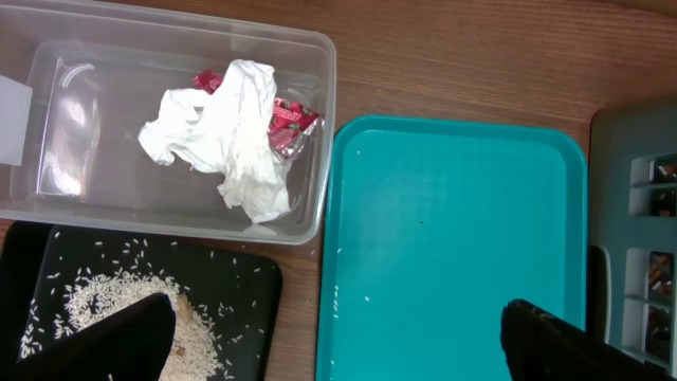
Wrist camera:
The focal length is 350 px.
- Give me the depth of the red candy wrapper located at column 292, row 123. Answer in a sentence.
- From the lens, the red candy wrapper located at column 292, row 123 is about 36.3 centimetres away.
